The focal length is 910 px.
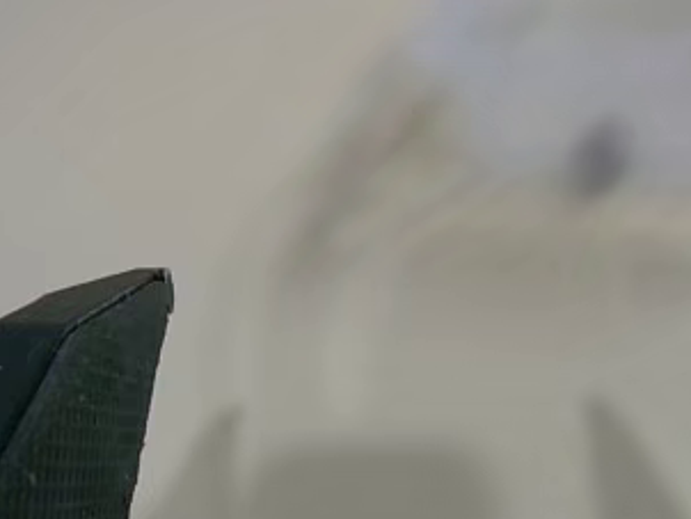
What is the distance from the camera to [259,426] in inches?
8.58

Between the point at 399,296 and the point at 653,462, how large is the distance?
0.258 ft

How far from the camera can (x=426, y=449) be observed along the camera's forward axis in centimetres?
19.7

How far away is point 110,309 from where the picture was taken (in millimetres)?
88

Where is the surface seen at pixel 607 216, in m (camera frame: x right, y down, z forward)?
(0.066, -0.011, 0.224)

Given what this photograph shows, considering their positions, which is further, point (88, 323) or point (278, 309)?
point (278, 309)

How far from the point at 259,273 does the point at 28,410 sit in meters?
0.184

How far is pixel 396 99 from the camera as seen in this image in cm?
28.7

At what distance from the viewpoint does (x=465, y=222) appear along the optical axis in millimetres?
240

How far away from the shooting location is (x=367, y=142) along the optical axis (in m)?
0.277

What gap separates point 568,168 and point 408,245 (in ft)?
0.157

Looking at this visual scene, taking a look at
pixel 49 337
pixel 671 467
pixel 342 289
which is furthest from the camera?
pixel 342 289

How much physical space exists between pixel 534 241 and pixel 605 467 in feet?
0.220

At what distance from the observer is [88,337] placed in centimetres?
8.2

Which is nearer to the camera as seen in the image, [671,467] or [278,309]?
[671,467]

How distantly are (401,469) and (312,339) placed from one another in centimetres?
4.8

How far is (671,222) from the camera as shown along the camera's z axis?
0.215m

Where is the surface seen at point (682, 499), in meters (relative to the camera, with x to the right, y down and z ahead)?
(0.065, 0.046, 0.169)

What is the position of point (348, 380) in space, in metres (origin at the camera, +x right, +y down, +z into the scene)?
(0.001, 0.029, 0.218)

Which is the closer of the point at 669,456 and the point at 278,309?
the point at 669,456

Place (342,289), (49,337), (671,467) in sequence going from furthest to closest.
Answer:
1. (342,289)
2. (671,467)
3. (49,337)

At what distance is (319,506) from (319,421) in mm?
22

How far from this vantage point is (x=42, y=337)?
0.078 metres
